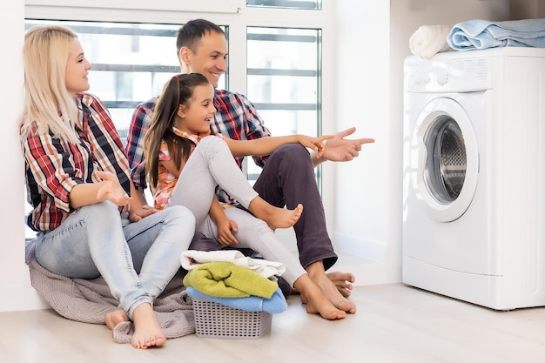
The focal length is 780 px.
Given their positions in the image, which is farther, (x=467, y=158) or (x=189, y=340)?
(x=467, y=158)

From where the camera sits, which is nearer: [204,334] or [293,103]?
[204,334]

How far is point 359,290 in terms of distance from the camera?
2793mm

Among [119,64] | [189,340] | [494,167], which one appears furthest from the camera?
[119,64]

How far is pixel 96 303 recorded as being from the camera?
236 cm

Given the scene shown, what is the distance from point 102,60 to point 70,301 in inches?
49.6

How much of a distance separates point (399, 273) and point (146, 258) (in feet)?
3.71

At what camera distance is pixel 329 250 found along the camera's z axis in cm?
244

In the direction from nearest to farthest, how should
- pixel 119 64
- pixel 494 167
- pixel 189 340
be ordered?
pixel 189 340 → pixel 494 167 → pixel 119 64

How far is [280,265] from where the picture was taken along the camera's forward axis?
2154mm

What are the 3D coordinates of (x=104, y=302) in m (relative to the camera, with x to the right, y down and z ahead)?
(-0.51, 0.37, 2.37)

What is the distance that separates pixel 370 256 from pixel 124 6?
56.1 inches

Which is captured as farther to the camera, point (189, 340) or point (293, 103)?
point (293, 103)

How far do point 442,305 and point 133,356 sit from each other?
1.08 metres

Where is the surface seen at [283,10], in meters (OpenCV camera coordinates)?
(0.05, -0.75, 3.43)

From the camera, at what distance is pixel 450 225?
2.62 meters

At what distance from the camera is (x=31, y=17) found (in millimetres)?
3109

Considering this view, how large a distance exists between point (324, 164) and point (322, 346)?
1.61 meters

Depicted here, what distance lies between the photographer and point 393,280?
9.74 ft

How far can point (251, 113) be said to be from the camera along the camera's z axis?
9.48 ft

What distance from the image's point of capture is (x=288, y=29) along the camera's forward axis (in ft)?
11.4

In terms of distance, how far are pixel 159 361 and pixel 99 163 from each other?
2.74ft

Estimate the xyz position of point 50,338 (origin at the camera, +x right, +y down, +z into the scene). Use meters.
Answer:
(-0.60, 0.42, 2.09)
